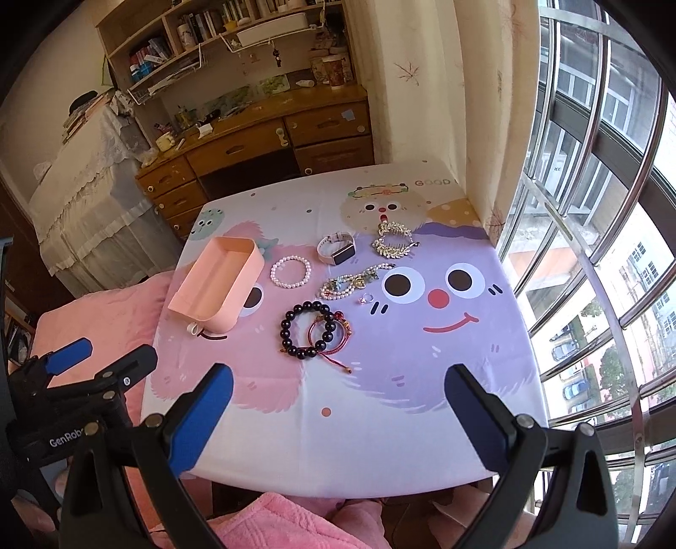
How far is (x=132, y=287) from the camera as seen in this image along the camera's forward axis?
0.746 metres

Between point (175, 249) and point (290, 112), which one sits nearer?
point (290, 112)

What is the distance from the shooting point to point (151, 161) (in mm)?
926

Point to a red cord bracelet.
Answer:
(344, 341)

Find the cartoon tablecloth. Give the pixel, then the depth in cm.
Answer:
(380, 401), 30.6 cm

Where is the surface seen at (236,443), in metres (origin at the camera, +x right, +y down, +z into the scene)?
(-0.146, 0.218, 0.302)

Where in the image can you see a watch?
(337, 248)

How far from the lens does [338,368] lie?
34.1 cm

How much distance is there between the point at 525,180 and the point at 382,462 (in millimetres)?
589

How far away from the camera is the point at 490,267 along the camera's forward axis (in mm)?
377

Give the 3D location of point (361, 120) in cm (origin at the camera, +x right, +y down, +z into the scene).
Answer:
(9.1, -68.7, 88.0)

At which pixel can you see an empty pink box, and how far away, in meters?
[218,283], 0.466 meters

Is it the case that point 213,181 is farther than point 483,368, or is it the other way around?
point 213,181

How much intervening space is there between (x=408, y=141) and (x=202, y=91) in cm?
136.0

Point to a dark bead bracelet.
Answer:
(311,330)

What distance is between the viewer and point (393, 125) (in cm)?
53.2

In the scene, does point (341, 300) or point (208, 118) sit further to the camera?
point (208, 118)

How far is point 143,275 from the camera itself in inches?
55.46

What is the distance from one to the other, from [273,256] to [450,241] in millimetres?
326

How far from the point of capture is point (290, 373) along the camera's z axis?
1.143 feet

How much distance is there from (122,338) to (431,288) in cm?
88.9

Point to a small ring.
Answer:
(366, 298)

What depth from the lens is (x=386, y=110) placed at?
520 millimetres
